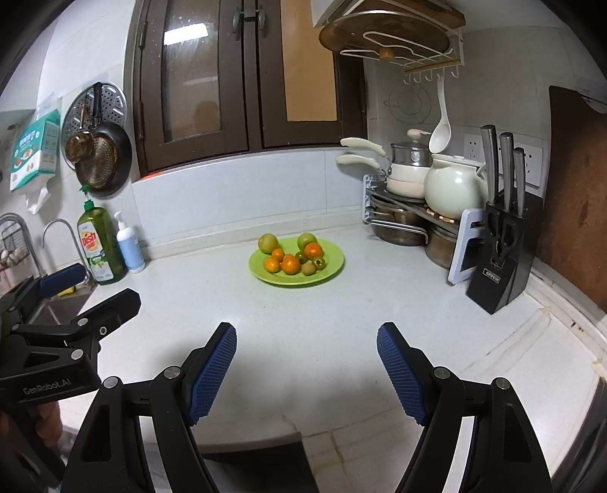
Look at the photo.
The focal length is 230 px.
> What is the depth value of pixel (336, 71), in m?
Estimated at 0.589 metres.
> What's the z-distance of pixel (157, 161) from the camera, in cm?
That's 57.4 centimetres.
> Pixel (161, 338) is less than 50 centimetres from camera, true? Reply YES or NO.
YES
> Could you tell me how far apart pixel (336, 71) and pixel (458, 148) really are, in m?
They're about 0.465 metres apart.
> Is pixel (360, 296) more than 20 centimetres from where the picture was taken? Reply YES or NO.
YES
